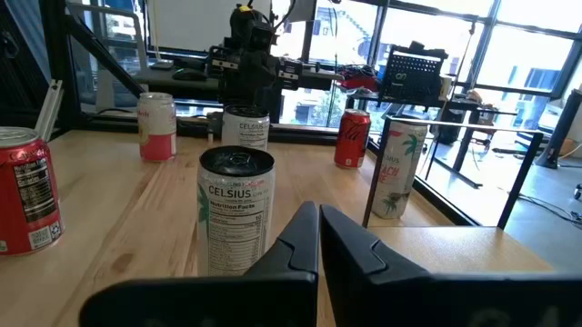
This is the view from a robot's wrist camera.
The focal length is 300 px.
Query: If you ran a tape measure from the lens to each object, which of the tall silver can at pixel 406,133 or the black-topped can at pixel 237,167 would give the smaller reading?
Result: the black-topped can
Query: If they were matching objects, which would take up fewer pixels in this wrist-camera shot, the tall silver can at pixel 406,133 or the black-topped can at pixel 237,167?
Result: the tall silver can
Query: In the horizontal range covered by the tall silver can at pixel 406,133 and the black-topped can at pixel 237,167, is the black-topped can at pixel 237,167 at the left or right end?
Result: left
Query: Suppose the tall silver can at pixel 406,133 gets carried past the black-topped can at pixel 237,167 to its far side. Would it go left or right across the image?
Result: left
